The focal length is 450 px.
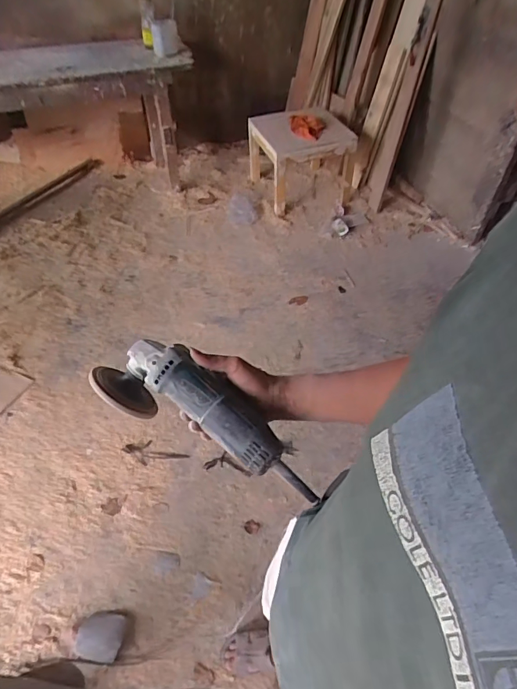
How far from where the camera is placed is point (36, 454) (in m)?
1.767

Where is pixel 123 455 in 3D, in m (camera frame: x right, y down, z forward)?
(-0.526, 0.431, 1.740)

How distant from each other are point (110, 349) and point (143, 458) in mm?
647

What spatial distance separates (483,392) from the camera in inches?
9.53

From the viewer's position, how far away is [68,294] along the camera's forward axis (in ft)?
8.004

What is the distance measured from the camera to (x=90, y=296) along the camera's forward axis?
95.21 inches

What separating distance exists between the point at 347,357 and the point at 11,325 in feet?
5.545

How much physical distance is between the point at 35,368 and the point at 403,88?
90.30 inches

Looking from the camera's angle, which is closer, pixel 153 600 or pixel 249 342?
pixel 153 600

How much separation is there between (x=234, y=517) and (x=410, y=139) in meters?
2.246

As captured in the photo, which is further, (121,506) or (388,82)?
(388,82)

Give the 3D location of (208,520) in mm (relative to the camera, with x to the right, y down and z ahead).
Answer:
(-176, 623, 1584)

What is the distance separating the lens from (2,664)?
1.303 m

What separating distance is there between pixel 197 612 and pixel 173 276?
5.406 feet

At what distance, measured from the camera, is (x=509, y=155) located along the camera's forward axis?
211.1cm

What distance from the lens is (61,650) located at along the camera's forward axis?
1.327 metres

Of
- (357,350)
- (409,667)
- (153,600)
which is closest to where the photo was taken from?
(409,667)

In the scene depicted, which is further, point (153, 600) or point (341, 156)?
point (341, 156)

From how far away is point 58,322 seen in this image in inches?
89.64

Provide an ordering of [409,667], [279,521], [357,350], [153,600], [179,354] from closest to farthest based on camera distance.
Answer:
[409,667]
[179,354]
[153,600]
[279,521]
[357,350]

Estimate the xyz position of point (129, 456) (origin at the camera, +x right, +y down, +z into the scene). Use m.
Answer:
(-0.501, 0.436, 1.740)

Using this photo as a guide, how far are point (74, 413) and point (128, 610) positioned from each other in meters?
0.826

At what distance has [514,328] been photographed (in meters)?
0.243
